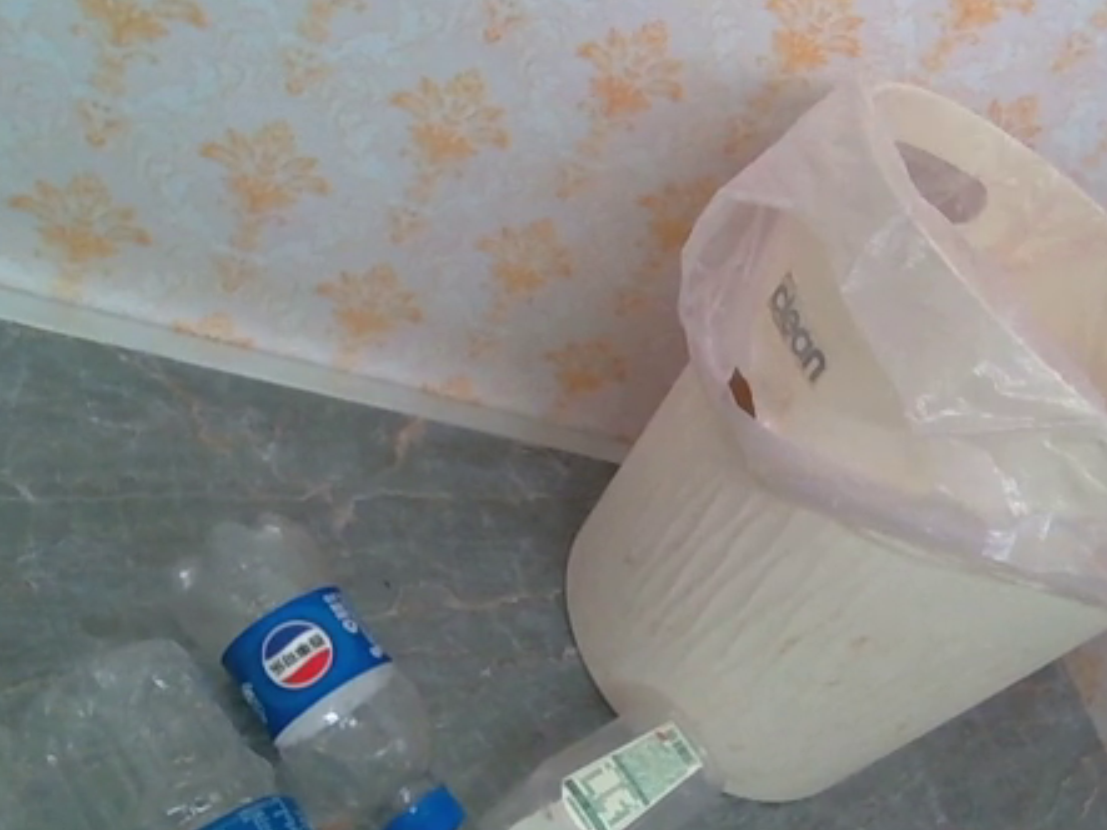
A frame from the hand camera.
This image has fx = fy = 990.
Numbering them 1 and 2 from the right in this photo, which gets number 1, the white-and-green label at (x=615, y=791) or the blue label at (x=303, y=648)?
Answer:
the white-and-green label
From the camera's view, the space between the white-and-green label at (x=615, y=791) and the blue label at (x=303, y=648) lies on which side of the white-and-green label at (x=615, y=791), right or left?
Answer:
left
